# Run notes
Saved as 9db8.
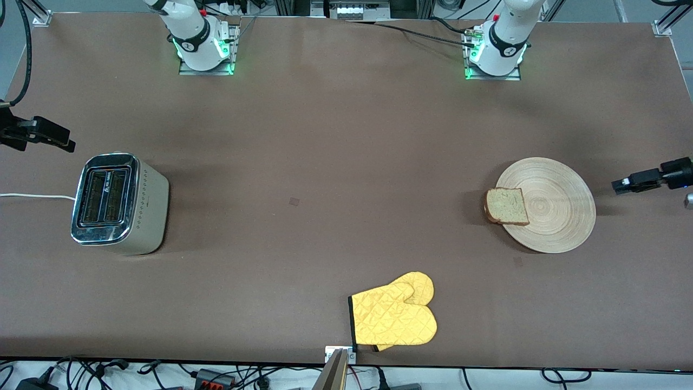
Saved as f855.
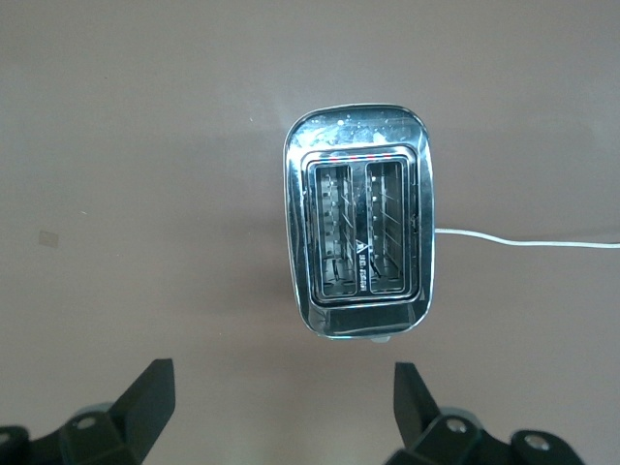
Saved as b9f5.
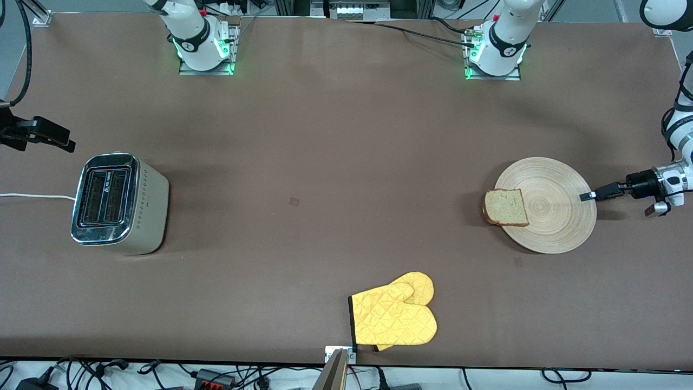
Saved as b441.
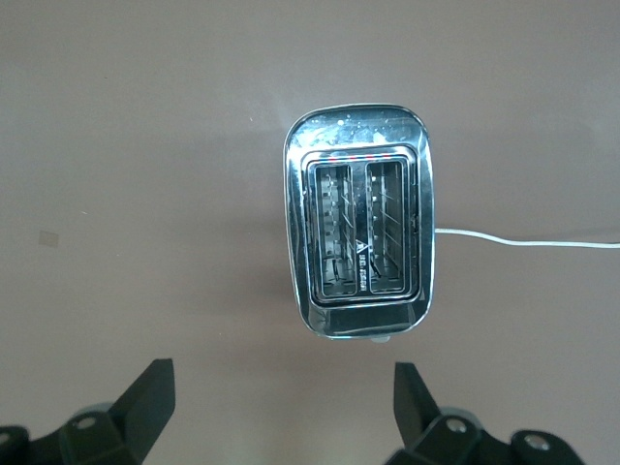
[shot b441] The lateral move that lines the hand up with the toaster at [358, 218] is 6.2 centimeters to the right.
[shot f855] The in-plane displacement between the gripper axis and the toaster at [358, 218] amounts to 6.2 centimeters to the right and 4.9 centimeters up.
